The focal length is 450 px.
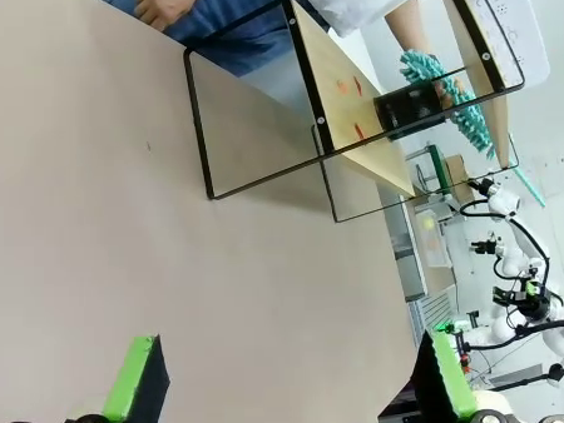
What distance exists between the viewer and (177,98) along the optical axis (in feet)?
1.709

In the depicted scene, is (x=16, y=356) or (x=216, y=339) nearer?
(x=16, y=356)

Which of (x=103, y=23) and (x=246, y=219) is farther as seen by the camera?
(x=246, y=219)

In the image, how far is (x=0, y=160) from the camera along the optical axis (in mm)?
290

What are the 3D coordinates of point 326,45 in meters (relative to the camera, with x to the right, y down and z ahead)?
(0.059, -0.216, 0.563)

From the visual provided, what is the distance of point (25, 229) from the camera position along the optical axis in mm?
297

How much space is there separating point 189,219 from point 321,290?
1.021ft

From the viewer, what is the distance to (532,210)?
3.216 metres

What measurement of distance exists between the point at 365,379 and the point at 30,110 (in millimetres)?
694

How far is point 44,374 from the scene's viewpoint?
27.5 centimetres

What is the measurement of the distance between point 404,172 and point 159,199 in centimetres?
45.9

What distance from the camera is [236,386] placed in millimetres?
459

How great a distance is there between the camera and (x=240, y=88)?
0.678 m

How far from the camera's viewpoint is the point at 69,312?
0.311 m

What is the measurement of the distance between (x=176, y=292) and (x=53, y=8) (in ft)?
1.007

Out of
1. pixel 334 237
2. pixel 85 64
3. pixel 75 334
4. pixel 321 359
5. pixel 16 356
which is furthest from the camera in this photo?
pixel 334 237

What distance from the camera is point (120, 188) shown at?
1.312 feet

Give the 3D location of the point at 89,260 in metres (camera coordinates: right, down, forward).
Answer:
(-0.155, 0.040, 0.344)

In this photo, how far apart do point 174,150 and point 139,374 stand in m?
0.399

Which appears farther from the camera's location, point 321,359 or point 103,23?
point 321,359

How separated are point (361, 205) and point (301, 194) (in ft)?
1.068

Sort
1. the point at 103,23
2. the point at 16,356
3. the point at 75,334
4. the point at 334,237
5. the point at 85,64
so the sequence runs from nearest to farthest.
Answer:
the point at 16,356 → the point at 75,334 → the point at 85,64 → the point at 103,23 → the point at 334,237

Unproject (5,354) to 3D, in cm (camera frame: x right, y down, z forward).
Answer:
(-18.4, 9.6, 25.3)
